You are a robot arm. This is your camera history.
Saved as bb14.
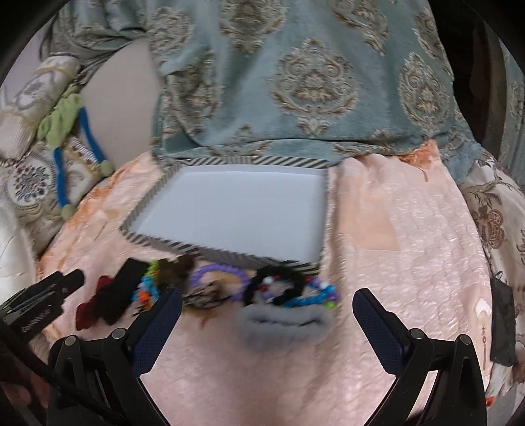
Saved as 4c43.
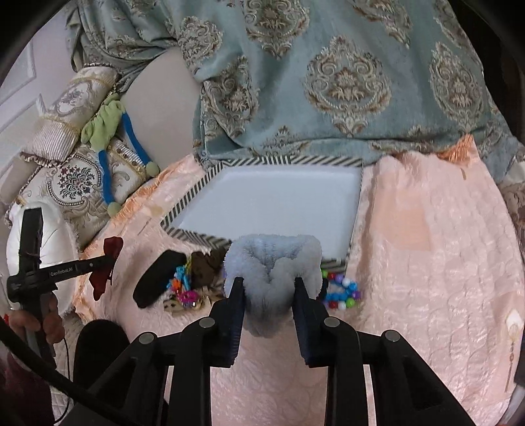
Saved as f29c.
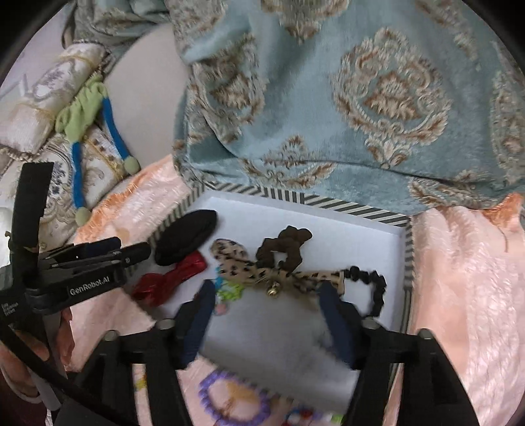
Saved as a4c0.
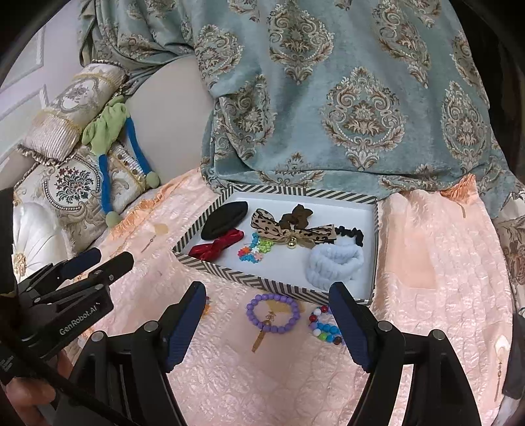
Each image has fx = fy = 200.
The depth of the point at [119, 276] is 5.5 in.
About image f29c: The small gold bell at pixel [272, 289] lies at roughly 7.9 in from the camera.
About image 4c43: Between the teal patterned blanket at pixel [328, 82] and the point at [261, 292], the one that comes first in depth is the point at [261, 292].
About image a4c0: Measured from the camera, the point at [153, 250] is 16.4 in away.
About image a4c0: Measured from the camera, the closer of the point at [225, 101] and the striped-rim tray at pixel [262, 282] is the striped-rim tray at pixel [262, 282].
